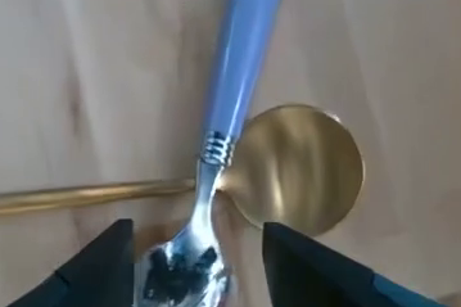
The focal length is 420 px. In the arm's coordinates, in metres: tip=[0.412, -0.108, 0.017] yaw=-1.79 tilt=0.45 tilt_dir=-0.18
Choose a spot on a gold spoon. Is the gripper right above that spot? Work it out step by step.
Gold spoon: at (294, 174)
Going straight down, the gripper lands at: (206, 232)
Gap right in the image ≈ 0.028 m
Gap up in the image ≈ 0.018 m
Image right, in the arm's axes = (cos(yaw), sin(yaw)) = (cos(-1.79), sin(-1.79)) = (-0.217, -0.976)
Image up, in the arm's axes = (-sin(yaw), cos(yaw)) = (0.976, -0.217)
Move = gap right * image right + gap up * image up = 0.028 * (-0.217, -0.976) + 0.018 * (0.976, -0.217) = (0.011, -0.031) m
Goal = tip + move = (0.412, -0.108) + (0.011, -0.031) = (0.423, -0.139) m
Length of the move = sqrt(0.011^2 + (-0.031)^2) = 0.033 m
Lined up (within 0.02 m)? 0.033 >= 0.02, so no
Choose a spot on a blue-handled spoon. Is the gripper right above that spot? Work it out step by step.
Blue-handled spoon: at (182, 288)
Going straight down, the gripper lands at: (206, 232)
Gap right in the image ≈ -0.007 m
Gap up in the image ≈ -0.016 m
Image right, in the arm's axes = (cos(yaw), sin(yaw)) = (cos(-1.79), sin(-1.79)) = (-0.217, -0.976)
Image up, in the arm's axes = (-sin(yaw), cos(yaw)) = (0.976, -0.217)
Move = gap right * image right + gap up * image up = -0.007 * (-0.217, -0.976) + (-0.016) * (0.976, -0.217) = (-0.014, 0.010) m
Goal = tip + move = (0.412, -0.108) + (-0.014, 0.010) = (0.398, -0.098) m
Length of the move = sqrt((-0.014)^2 + 0.010^2) = 0.017 m
Lined up (within 0.02 m)? 0.017 < 0.02, so yes
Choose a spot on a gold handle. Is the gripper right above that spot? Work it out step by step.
Gold handle: at (12, 203)
Going straight down, the gripper lands at: (206, 232)
Gap right in the image ≈ -0.062 m
Gap up in the image ≈ 0.009 m
Image right, in the arm's axes = (cos(yaw), sin(yaw)) = (cos(-1.79), sin(-1.79)) = (-0.217, -0.976)
Image up, in the arm's axes = (-sin(yaw), cos(yaw)) = (0.976, -0.217)
Move = gap right * image right + gap up * image up = -0.062 * (-0.217, -0.976) + 0.009 * (0.976, -0.217) = (0.022, 0.059) m
Goal = tip + move = (0.412, -0.108) + (0.022, 0.059) = (0.434, -0.049) m
Length of the move = sqrt(0.022^2 + 0.059^2) = 0.063 m
Lined up (within 0.02 m)? 0.063 >= 0.02, so no
